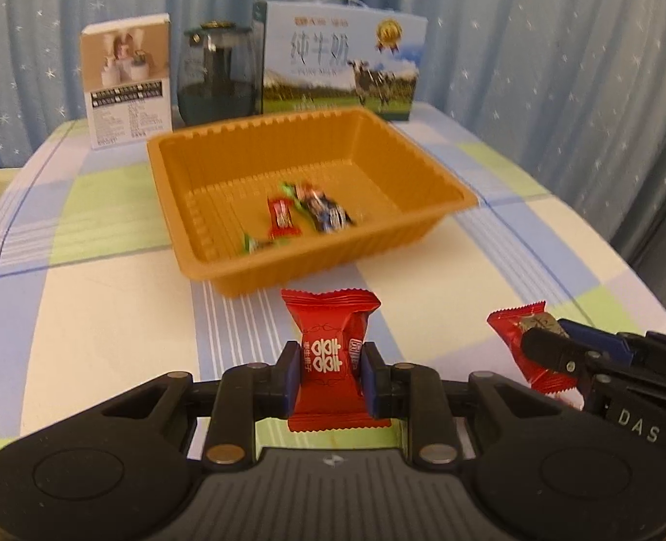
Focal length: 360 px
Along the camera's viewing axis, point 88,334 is 235 millimetres out.
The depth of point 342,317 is 151 millimetres.
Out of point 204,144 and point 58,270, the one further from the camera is point 204,144.
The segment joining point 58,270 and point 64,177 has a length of 194 millimetres.
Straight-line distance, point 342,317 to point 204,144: 287 millimetres.
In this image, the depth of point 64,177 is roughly 380 millimetres.
